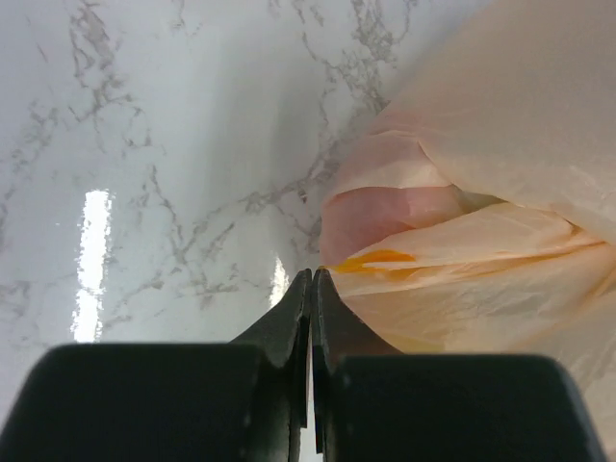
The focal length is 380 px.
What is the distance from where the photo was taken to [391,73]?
0.810ft

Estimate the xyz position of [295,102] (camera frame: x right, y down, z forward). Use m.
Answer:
(-0.011, -0.078, 0.227)

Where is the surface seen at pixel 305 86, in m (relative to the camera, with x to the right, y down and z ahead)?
(-0.005, -0.089, 0.228)

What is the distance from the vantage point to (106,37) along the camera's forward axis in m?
0.189

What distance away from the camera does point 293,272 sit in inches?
9.38

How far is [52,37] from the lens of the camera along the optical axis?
182 mm

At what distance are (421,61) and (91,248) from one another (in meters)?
0.234

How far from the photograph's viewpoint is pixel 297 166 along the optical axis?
232mm

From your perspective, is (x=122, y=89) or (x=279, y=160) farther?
(x=279, y=160)

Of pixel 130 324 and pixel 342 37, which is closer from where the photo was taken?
pixel 130 324

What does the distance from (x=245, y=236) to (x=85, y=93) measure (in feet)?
0.363

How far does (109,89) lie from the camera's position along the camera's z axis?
0.192 m

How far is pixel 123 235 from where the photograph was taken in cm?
20.2

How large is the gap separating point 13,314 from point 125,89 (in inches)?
5.04

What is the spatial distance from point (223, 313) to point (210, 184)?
0.252ft

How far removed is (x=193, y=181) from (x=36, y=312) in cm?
10.5

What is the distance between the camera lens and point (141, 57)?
19.6cm

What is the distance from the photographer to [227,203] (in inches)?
8.64

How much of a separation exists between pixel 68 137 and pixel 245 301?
0.129 meters

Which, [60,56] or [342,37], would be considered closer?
[60,56]

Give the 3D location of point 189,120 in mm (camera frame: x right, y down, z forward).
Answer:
(-69, -62, 207)
